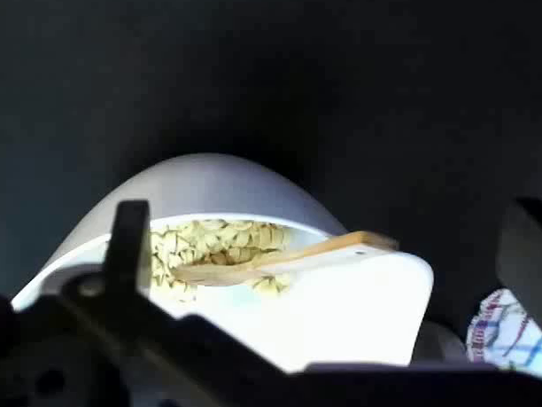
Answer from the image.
lens-to-surface at <466, 13> distance (cm): 49.0
closer one (the surface at <85, 353>, the surface at <85, 75>): surface at <85, 353>
estimated depth of the surface at <200, 28> (cm): 48.1
sensor-to-surface at <62, 6> distance (cm): 46.2
further back: the surface at <281, 11> or the surface at <474, 229>: surface at <474, 229>
